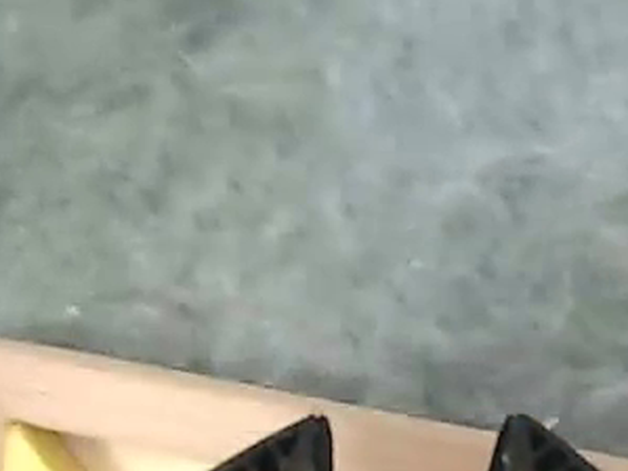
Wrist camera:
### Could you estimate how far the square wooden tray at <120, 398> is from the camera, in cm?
~13.6 centimeters

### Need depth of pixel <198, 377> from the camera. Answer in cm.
~13.9 centimeters

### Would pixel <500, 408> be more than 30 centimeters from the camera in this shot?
No

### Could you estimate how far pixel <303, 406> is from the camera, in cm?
~13.5 centimeters

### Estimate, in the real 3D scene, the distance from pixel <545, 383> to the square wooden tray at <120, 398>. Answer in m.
~0.061 meters

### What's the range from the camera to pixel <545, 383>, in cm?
~13.5 centimeters

